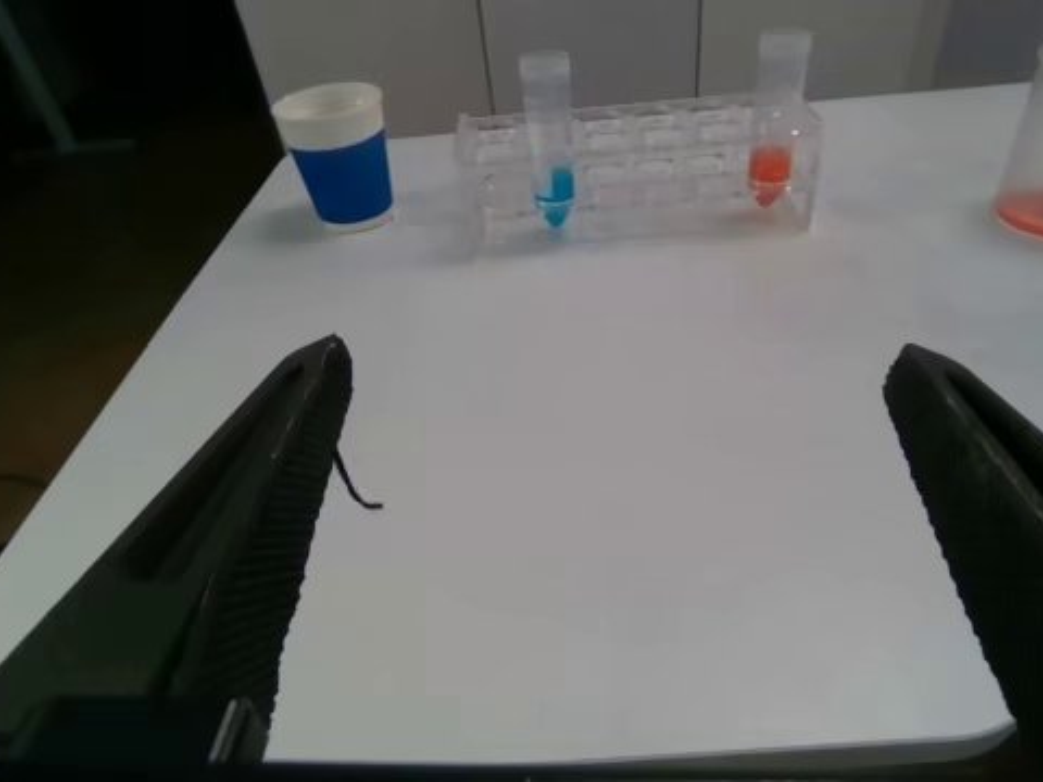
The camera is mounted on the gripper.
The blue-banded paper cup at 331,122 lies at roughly 47.8 cm from the camera.
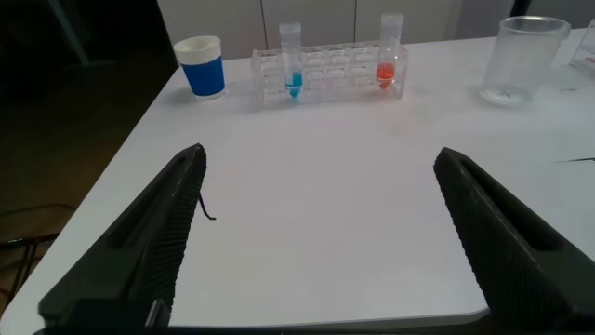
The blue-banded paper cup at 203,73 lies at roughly 50.4 cm from the camera.
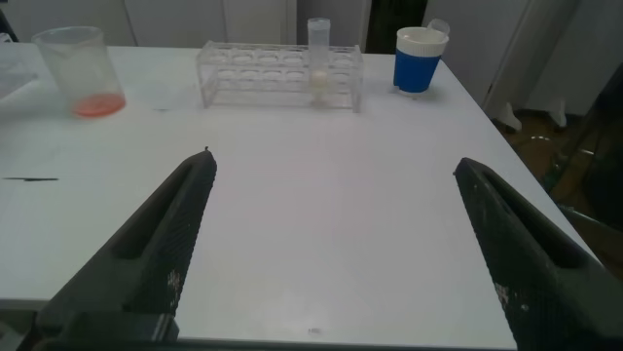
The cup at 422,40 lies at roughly 50.3 cm from the camera.
